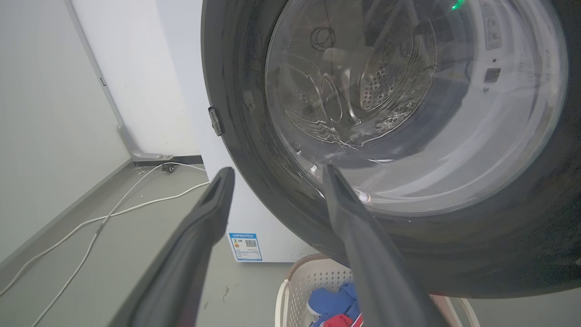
pixel x=129, y=269-pixel x=154, y=73 closer to camera ... pixel x=129, y=269
pixel x=160, y=54 camera range ... 35.3 inches
pixel x=153, y=225 → pixel x=154, y=73 length ... 24.8 inches
pixel x=134, y=238 depth value ... 30.6 inches
pixel x=153, y=225 camera distance ... 32.6 inches
pixel x=50, y=236 distance from lens ... 30.7 inches
